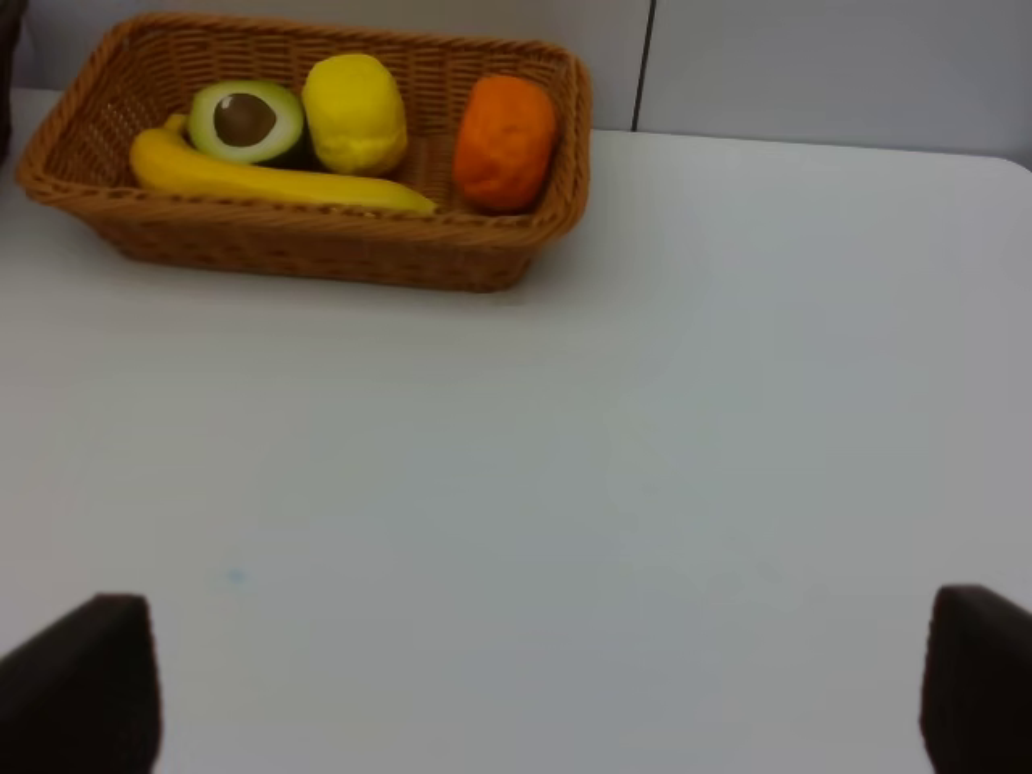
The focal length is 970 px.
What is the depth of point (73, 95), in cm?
54.7
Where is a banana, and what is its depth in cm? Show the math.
Location: (166, 165)
Opposite edges: (132, 144), (435, 209)
Apparent span = √((435 - 132)² + (209 - 144)²) = 310 px
True span ≈ 17.5 cm
Distance from the camera = focal length · true span / apparent span = 970 · 17.5 / 310 = 54.8 cm
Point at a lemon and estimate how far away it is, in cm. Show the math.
Location: (352, 97)
Opposite edges: (341, 55), (370, 174)
Apparent span = √((370 - 341)² + (174 - 55)²) = 122 px
True span ≈ 7.3 cm
Distance from the camera = focal length · true span / apparent span = 970 · 7.3 / 122 = 58.0 cm
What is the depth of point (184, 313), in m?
0.537
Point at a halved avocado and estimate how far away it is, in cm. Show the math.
Location: (245, 121)
Opposite edges: (187, 123), (303, 123)
Apparent span = 303 - 187 = 116 px
True span ≈ 6.9 cm
Distance from the camera = focal length · true span / apparent span = 970 · 6.9 / 116 = 57.7 cm
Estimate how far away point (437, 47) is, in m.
0.612
